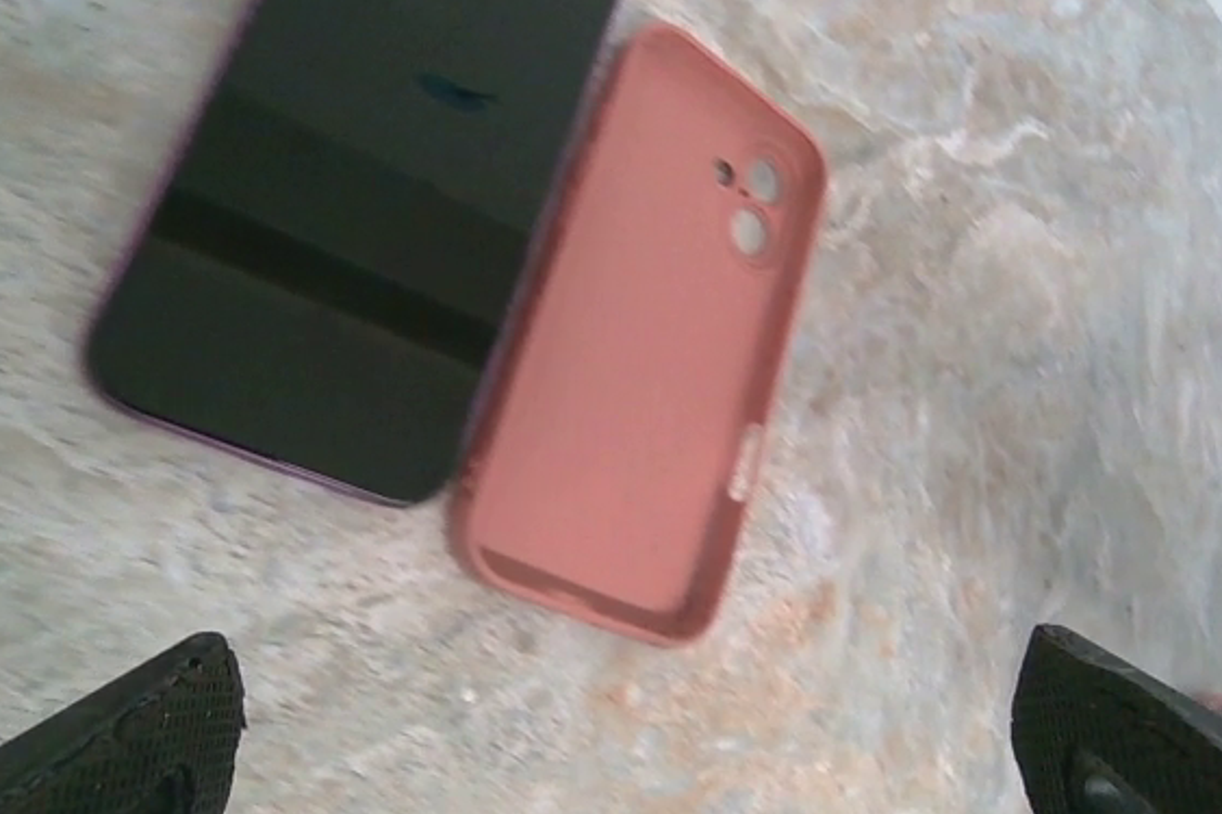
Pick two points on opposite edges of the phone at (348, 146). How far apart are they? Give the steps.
Actual size ≈ 7.0 cm
Edge pixels: (208, 98), (542, 214)
Size in pixels = √((542 - 208)² + (214 - 98)²) = 354 px
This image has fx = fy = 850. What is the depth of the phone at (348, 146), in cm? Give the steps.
Distance from the camera = focal length · actual size / size in pixels = 850 · 7.0 / 354 = 16.8 cm
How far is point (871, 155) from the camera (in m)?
0.28
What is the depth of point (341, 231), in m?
0.16
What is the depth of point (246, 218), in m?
0.15
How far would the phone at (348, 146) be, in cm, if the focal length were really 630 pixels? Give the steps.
Distance from the camera = focal length · actual size / size in pixels = 630 · 7.0 / 354 = 12.5 cm
